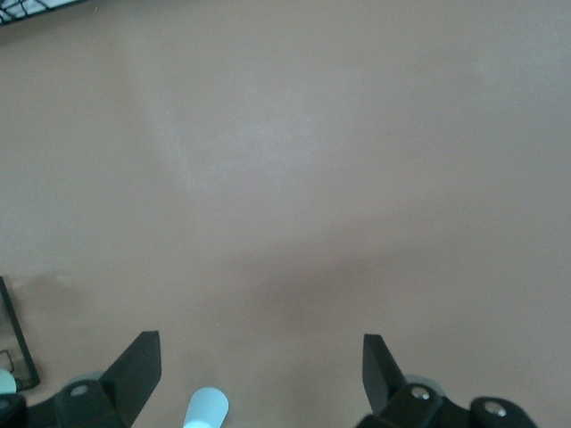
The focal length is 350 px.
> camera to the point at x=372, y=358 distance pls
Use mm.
129 millimetres
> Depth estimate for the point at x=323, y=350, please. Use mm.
649 millimetres
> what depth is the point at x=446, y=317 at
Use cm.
63.4 centimetres
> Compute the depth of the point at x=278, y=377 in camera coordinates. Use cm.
65.8 centimetres
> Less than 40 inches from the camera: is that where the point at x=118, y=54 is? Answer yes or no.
Yes
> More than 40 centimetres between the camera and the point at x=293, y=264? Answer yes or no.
Yes
